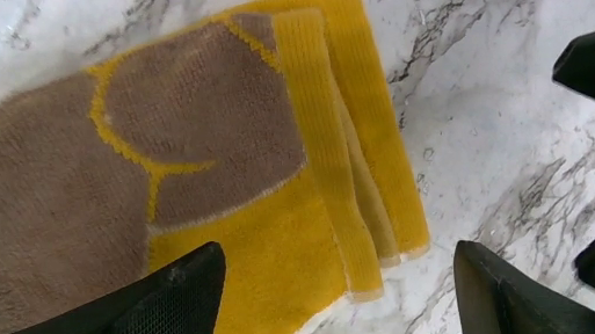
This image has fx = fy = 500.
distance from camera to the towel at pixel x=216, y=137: 0.157 m.
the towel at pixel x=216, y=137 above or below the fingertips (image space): Above.
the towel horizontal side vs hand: Left.
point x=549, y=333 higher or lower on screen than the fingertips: Lower.
